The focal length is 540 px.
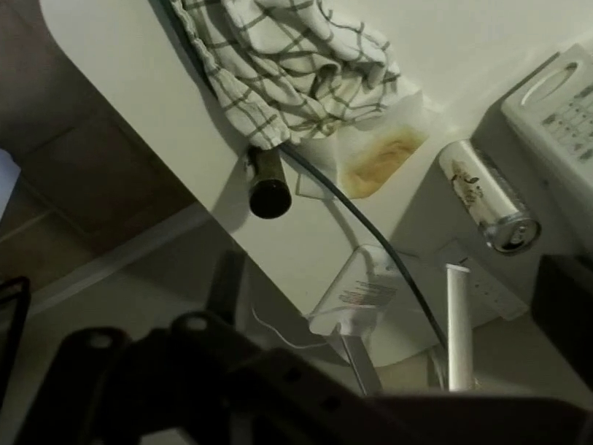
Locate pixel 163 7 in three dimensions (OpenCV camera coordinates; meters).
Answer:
(-0.122, -0.198, 0.488)

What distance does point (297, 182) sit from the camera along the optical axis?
0.65 meters

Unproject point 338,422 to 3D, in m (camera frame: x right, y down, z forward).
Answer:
(0.006, 0.030, 0.081)

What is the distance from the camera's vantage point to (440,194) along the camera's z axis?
0.71 meters

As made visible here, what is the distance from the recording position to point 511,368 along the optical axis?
82.6cm

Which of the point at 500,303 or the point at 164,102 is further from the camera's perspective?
the point at 500,303

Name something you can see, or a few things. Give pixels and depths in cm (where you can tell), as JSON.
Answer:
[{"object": "stained paper", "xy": [381, 163], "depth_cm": 65.6}, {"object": "dark cable", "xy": [369, 225]}, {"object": "upright white bar", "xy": [460, 327], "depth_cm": 60.2}, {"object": "spice bottle", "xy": [268, 184], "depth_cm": 55.1}, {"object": "checked cloth", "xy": [290, 47], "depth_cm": 49.0}, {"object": "silver can", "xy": [487, 196], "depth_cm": 58.2}]

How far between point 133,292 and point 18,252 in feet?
1.28

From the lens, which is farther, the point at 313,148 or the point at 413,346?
the point at 413,346

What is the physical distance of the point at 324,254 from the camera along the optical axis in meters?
0.75

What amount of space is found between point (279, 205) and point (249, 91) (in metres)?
0.12

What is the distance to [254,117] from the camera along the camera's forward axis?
548mm

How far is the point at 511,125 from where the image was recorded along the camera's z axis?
2.034 feet

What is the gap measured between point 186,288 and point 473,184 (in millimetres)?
915

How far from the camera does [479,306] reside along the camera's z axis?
0.85 meters

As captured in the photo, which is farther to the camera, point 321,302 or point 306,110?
point 321,302

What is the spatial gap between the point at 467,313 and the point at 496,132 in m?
0.22

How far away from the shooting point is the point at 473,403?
96 millimetres
